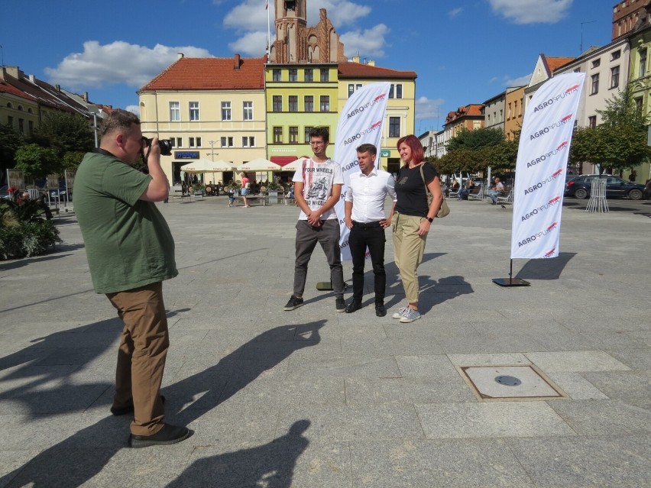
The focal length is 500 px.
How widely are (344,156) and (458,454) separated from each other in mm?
4913

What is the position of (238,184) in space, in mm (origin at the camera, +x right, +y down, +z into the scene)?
(-6383, -4348, 36688)

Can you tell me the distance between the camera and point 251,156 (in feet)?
172

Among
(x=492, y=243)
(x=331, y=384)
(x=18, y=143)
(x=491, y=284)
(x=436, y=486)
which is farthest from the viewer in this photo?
(x=18, y=143)

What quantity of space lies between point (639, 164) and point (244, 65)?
4288cm

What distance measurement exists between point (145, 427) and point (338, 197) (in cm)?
332

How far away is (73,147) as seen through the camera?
51.7 metres

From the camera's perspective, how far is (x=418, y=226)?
5.12 m

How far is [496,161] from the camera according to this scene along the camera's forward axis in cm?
2981

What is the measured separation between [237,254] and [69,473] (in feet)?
24.5

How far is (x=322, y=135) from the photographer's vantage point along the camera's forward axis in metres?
5.48

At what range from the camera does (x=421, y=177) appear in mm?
5148

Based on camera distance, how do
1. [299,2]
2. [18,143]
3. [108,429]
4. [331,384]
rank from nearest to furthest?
[108,429], [331,384], [18,143], [299,2]

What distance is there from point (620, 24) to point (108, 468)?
6432 cm

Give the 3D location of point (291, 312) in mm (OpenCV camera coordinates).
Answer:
(-383, 775, 5664)

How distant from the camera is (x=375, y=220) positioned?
5312 mm

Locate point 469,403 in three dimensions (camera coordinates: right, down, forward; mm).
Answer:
(943, 1046, 3293)

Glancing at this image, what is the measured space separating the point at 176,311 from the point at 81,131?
53.1 m

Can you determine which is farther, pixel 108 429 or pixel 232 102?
pixel 232 102

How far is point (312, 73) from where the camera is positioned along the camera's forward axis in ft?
169

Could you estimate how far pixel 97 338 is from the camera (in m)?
4.82

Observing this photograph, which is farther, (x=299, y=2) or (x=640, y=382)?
(x=299, y=2)

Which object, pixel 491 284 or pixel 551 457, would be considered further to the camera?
pixel 491 284
